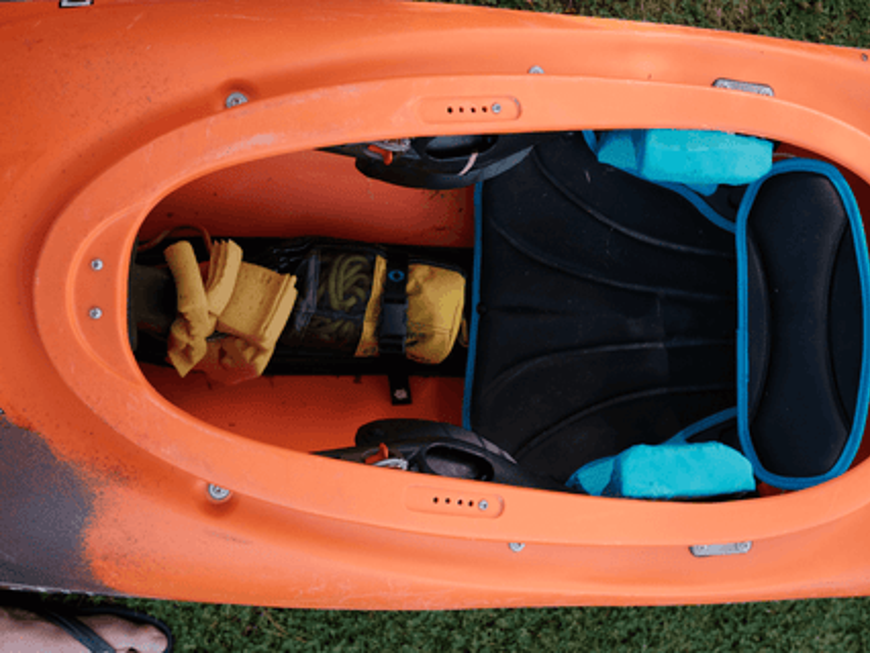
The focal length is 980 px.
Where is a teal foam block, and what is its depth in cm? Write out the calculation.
Pixel: (666, 472)
Edge pixels: (568, 480), (750, 468)
Size in pixels = sqrt((750 - 568)^2 + (480 - 468)^2) = 182 px
True size ≈ 16.5 cm
Distance = focal length * true size / size in pixels = 980 * 16.5 / 182 = 88.8 cm
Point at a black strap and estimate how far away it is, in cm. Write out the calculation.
Pixel: (395, 329)
Edge pixels: (395, 254), (397, 405)
Size in pixels = sqrt((397 - 395)^2 + (405 - 254)^2) = 151 px
True size ≈ 15.5 cm
Distance = focal length * true size / size in pixels = 980 * 15.5 / 151 = 100.6 cm
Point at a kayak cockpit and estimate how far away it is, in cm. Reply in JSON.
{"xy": [572, 311], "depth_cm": 106.1}
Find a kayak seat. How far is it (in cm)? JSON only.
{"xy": [668, 315], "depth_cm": 106.0}
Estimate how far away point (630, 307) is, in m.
1.06
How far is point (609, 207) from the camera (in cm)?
105.6
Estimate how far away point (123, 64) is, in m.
0.81
